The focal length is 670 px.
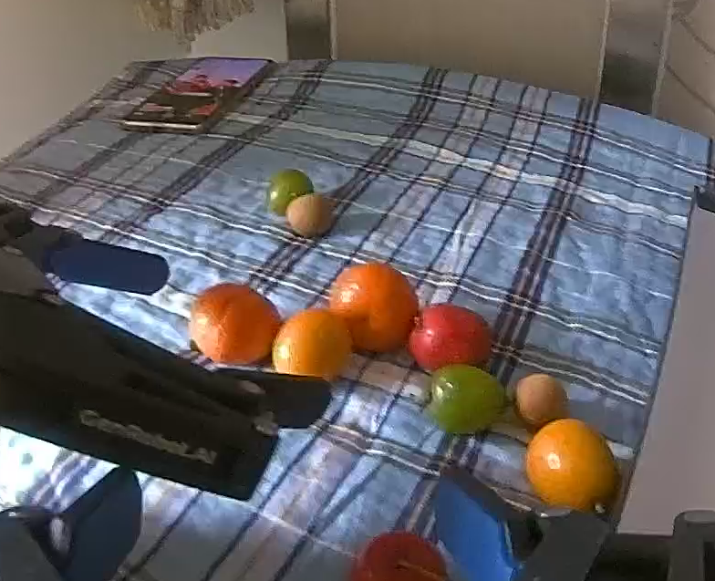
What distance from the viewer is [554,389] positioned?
25.8cm

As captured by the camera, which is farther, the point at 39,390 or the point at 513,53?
the point at 513,53

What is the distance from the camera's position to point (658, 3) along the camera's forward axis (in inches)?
19.98

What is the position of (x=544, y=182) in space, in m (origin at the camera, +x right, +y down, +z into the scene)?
(0.126, -0.072, 0.440)

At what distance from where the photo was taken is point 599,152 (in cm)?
46.8

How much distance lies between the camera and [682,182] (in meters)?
0.45

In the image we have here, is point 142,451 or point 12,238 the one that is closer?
point 142,451

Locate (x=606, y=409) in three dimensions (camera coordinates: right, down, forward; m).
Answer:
(0.107, 0.050, 0.273)

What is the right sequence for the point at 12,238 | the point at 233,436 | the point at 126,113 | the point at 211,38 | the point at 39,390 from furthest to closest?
1. the point at 211,38
2. the point at 126,113
3. the point at 12,238
4. the point at 233,436
5. the point at 39,390

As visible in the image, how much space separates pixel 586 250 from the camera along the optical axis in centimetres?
37.4

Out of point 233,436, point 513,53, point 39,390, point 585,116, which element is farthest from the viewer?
point 513,53

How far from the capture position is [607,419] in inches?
10.61

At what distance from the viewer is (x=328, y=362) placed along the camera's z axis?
27.6 cm

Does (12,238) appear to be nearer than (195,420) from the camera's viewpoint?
No

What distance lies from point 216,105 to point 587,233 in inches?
12.32

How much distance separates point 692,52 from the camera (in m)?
0.57

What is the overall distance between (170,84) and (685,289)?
45.9 centimetres

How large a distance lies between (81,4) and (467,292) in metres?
0.50

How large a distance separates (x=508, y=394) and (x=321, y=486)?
3.66 inches

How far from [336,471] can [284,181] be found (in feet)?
0.67

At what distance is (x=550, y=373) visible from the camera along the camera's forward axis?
0.29m

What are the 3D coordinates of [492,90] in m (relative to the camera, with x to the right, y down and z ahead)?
(0.108, -0.158, 0.515)

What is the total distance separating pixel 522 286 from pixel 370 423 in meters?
0.12
